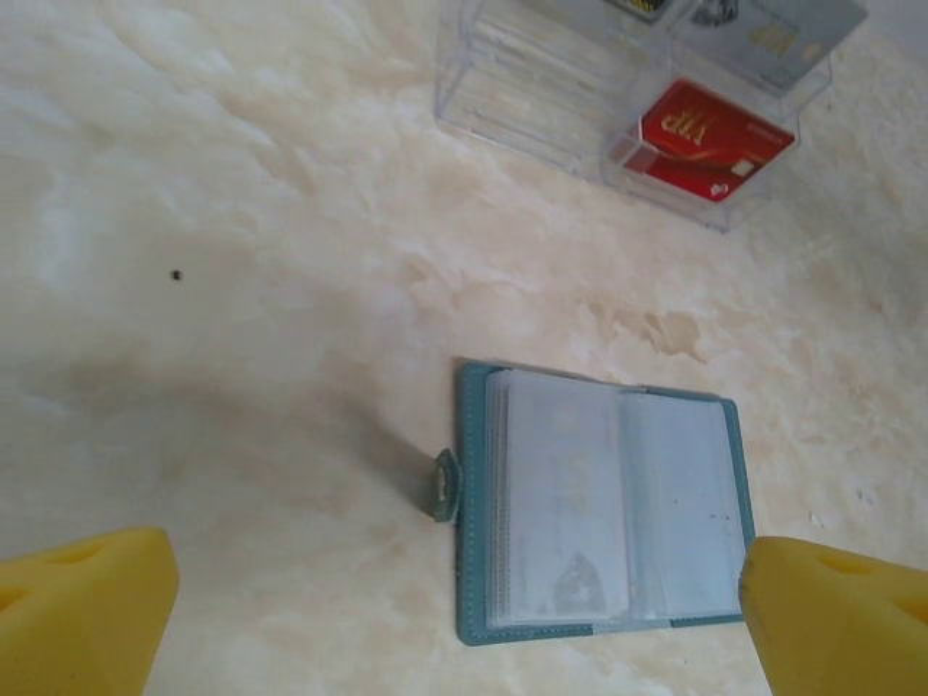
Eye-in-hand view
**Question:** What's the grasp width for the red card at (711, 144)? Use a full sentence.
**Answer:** The red card at (711, 144) is roughly 2.1 in across.

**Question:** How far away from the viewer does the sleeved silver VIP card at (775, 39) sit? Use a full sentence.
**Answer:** Seen from the camera, the sleeved silver VIP card at (775, 39) lies at a depth of 11.3 in.

